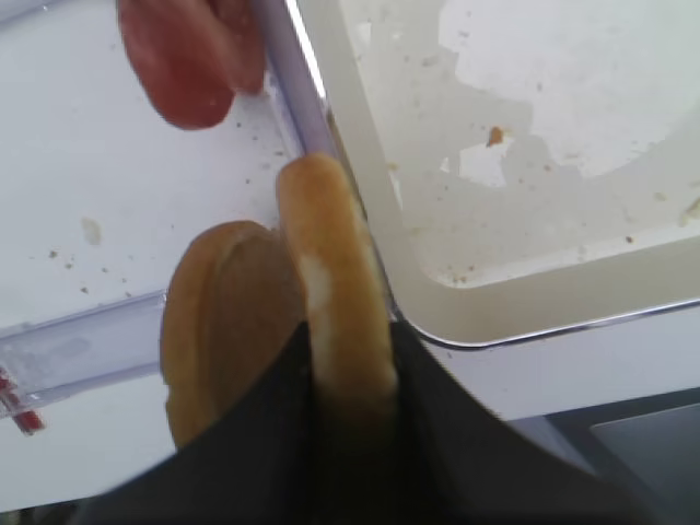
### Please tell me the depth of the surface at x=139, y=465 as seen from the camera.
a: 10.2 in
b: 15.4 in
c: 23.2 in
a

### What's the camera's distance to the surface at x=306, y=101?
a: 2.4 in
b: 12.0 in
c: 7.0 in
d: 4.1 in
c

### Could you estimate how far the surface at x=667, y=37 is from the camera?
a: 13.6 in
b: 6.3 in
b

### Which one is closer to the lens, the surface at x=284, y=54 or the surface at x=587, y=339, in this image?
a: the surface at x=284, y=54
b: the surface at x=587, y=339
a

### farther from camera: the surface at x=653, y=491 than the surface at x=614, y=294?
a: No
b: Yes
b

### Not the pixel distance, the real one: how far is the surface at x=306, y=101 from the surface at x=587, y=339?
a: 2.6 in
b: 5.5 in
b

